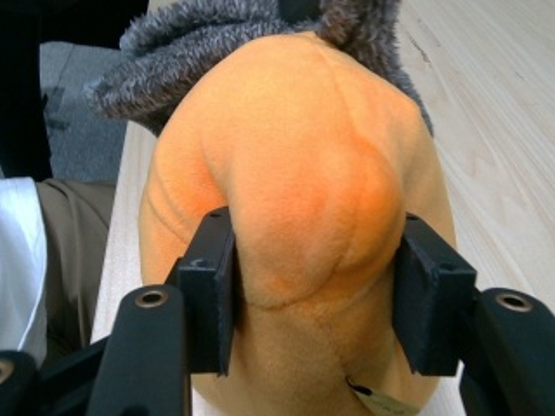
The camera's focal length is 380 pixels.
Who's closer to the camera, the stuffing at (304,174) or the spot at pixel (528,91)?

The stuffing at (304,174).

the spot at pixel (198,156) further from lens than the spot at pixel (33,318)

Nope.

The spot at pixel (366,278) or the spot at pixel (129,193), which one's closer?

The spot at pixel (366,278).

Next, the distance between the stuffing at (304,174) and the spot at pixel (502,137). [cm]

27.7 centimetres.

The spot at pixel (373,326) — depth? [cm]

8.5 centimetres.

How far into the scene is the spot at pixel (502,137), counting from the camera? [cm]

29.2 centimetres.

